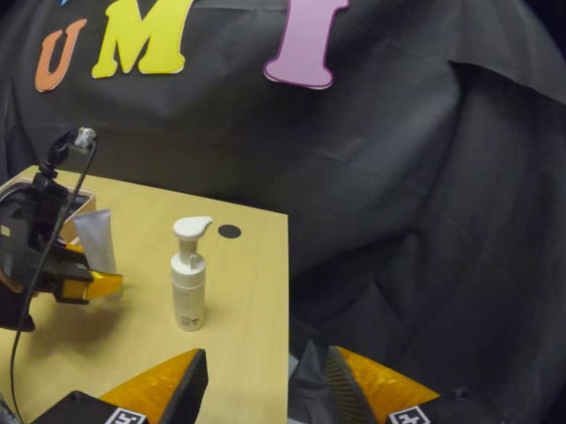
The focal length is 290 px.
Input: If I'm looking through this camera, how far away is the point at (497, 169) (inches)?
Output: 22.6
Input: What is the distance between the camera and the point at (283, 99) (inches)?
Output: 26.4
Input: the camera and the point at (117, 335) more than 9 inches apart?
Output: yes
